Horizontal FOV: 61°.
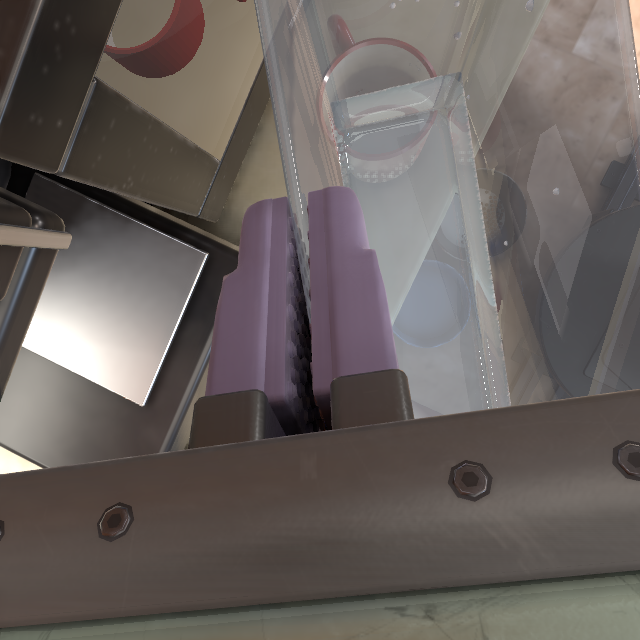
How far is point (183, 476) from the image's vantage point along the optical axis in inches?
2.72

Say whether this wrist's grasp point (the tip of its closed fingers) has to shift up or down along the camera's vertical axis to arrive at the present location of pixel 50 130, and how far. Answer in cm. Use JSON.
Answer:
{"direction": "up", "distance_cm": 5.9}

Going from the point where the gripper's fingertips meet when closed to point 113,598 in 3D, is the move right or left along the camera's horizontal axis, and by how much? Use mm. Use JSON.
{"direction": "left", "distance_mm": 22}

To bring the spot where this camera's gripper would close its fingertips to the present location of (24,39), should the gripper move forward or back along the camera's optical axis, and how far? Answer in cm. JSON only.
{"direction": "forward", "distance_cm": 5.4}

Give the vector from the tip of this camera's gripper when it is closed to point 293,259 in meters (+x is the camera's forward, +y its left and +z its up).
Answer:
(-0.020, 0.004, -0.003)

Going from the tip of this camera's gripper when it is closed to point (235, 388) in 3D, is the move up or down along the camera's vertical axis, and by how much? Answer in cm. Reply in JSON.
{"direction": "down", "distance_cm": 2.6}

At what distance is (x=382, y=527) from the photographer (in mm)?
60

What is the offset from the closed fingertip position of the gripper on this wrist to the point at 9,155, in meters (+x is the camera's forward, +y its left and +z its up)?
(0.069, 0.114, 0.045)

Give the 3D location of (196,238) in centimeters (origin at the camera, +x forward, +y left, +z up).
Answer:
(40.7, 9.3, 6.1)

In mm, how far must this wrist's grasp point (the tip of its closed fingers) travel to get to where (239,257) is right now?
28

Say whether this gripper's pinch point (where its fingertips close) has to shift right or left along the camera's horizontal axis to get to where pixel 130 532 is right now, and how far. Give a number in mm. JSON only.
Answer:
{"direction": "left", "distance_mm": 22}

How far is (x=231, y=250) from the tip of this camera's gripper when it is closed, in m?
0.29

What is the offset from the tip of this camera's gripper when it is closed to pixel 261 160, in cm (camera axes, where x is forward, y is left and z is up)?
(32.5, 4.8, 11.9)

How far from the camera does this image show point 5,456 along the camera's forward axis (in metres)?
0.51

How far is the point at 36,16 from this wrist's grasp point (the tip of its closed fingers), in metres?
0.14

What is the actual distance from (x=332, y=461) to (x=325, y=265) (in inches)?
1.70

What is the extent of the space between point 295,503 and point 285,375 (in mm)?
26

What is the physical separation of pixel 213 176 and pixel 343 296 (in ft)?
1.08

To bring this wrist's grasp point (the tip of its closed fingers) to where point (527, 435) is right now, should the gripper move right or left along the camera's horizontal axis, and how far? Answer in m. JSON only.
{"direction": "right", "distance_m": 0.025}

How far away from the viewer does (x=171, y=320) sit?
16.04 inches
